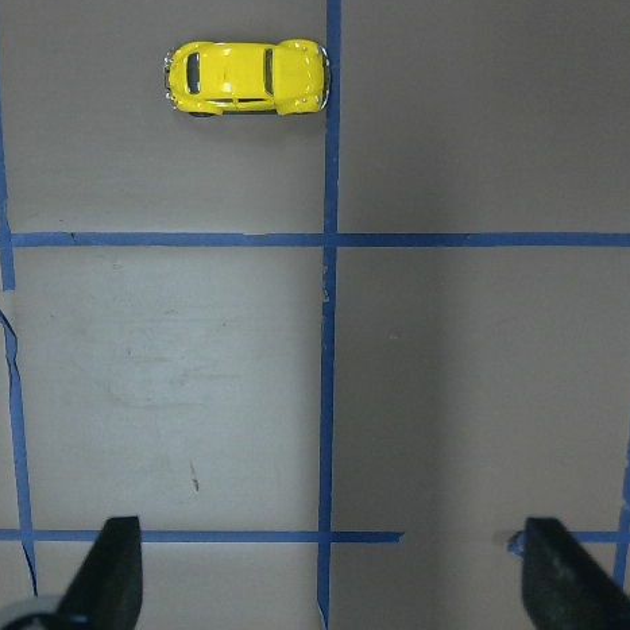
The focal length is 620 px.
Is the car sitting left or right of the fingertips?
Left.
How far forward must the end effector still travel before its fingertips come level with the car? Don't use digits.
Twenty-eight centimetres.
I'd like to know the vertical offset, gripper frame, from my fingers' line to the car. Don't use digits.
Up: eighteen centimetres.
